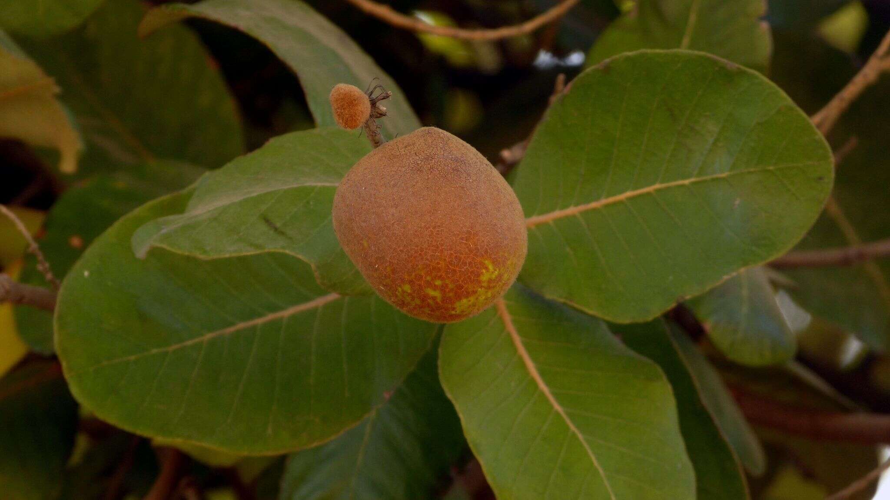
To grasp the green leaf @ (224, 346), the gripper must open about 45 mm.
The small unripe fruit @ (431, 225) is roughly 36 mm across.
